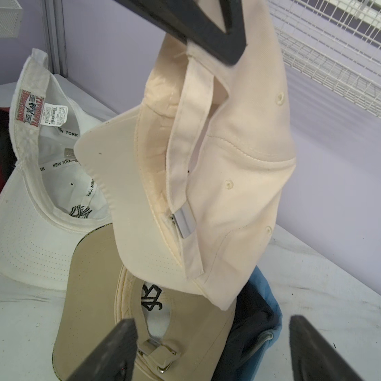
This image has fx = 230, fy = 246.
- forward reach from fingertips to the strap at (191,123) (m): 0.060
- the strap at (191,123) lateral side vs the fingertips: left
